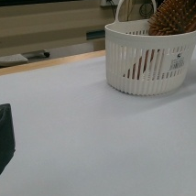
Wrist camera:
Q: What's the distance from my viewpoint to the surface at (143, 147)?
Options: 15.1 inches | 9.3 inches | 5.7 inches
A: 9.3 inches
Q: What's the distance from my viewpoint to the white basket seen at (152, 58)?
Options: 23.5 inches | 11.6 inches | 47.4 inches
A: 11.6 inches
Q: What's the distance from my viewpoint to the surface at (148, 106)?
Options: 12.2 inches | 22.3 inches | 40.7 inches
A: 12.2 inches
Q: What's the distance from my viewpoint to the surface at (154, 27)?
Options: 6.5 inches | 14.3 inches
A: 14.3 inches
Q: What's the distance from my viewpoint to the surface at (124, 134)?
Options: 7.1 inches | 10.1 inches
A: 10.1 inches
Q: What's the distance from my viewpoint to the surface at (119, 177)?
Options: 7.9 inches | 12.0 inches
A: 7.9 inches
